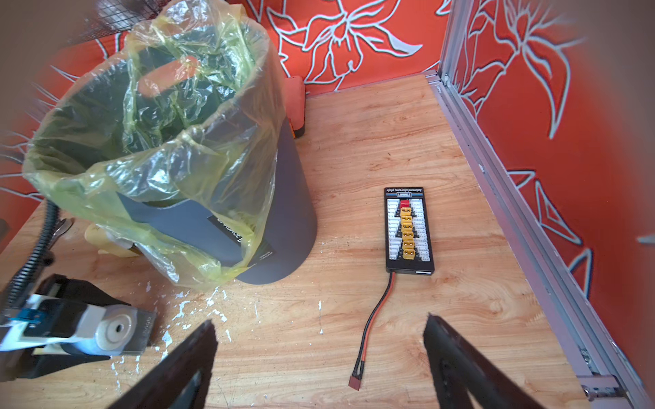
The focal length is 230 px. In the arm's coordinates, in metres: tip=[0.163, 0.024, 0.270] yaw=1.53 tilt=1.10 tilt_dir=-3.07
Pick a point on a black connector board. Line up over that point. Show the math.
Black connector board: at (410, 259)
Going straight down, the gripper lands at: (362, 362)
Error right in the image ≈ 0.085 m
Error up in the image ≈ 0.122 m
Image right, in the arm's axes = (cos(yaw), sin(yaw)) = (cos(1.53), sin(1.53)) = (0.041, 0.999)
Image up, in the arm's axes = (-sin(yaw), cos(yaw)) = (-0.999, 0.041)
Move = error right × image right + error up × image up = 0.085 × (0.041, 0.999) + 0.122 × (-0.999, 0.041) = (-0.118, 0.090) m
New position = tip + move = (0.163, 0.024) + (-0.118, 0.090) = (0.045, 0.114) m
Length of the move = √((-0.118)² + 0.090²) = 0.148 m
Lined up to begin with (within 0.02 m)? 0.148 ≥ 0.02, so no
